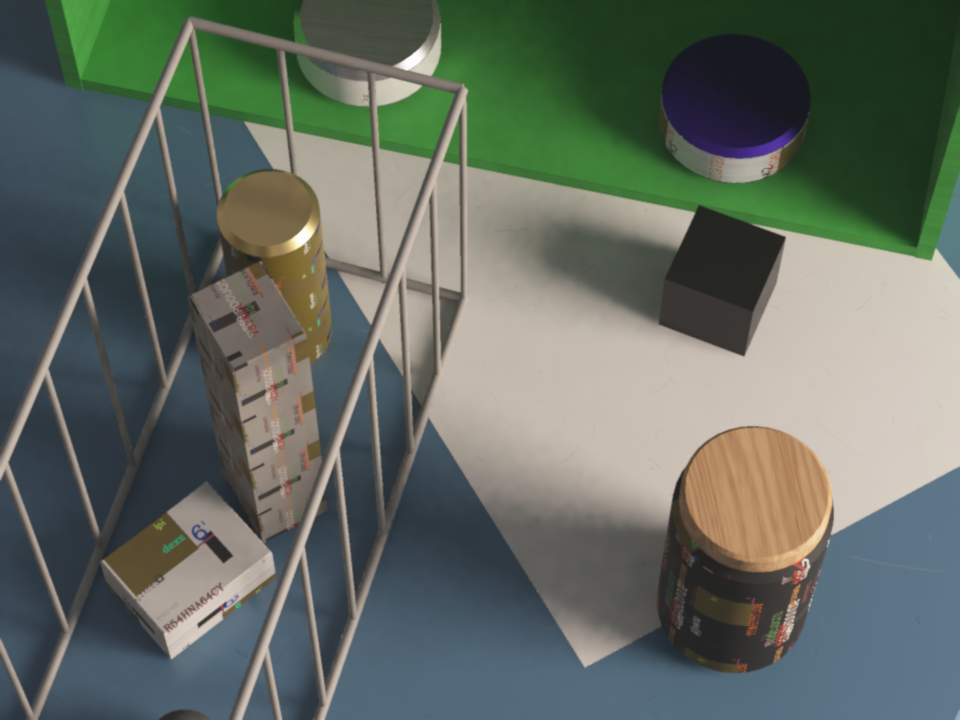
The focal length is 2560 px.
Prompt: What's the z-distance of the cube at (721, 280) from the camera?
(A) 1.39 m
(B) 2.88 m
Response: (A)

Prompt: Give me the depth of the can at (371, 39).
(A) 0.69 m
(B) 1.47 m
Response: (B)

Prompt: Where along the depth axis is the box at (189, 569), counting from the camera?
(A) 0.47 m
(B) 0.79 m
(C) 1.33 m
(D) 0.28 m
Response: (C)

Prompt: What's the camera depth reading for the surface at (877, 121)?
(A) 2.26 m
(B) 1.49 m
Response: (B)

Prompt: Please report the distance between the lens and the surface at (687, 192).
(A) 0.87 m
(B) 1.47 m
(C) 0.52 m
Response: (B)

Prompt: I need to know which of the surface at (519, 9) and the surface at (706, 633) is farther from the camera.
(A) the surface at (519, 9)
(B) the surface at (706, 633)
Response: (A)

